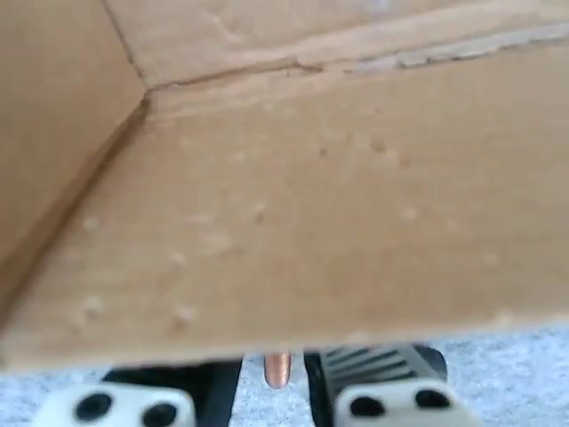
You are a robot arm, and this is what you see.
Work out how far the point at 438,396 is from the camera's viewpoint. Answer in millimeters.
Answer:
around 75 millimeters
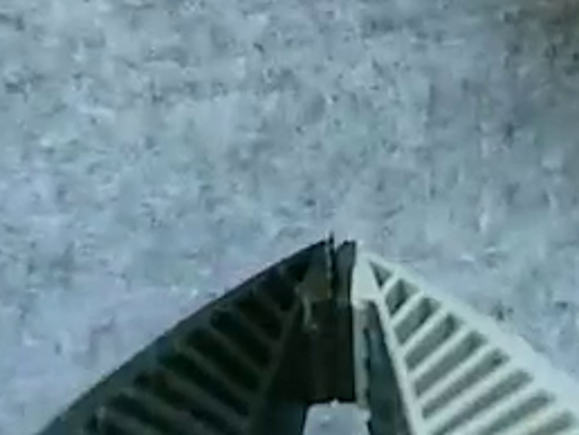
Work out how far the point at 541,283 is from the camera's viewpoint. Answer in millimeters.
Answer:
around 129 millimeters
